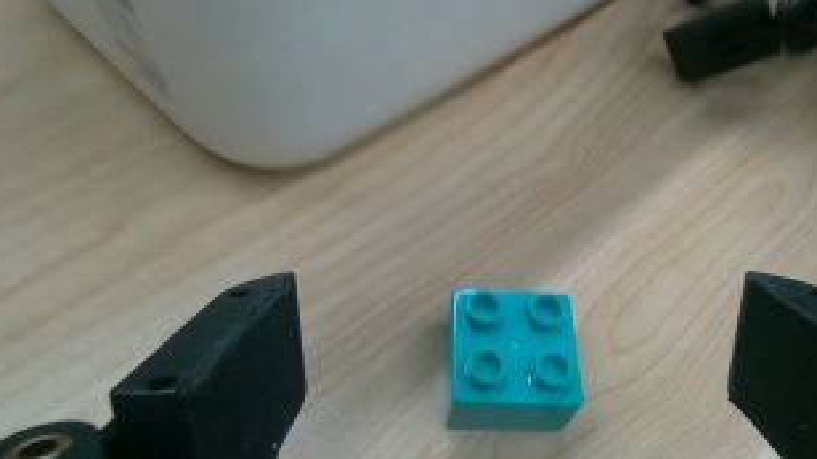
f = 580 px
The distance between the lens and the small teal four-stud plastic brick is 5.4 inches.
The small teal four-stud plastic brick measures 1.2 inches across.
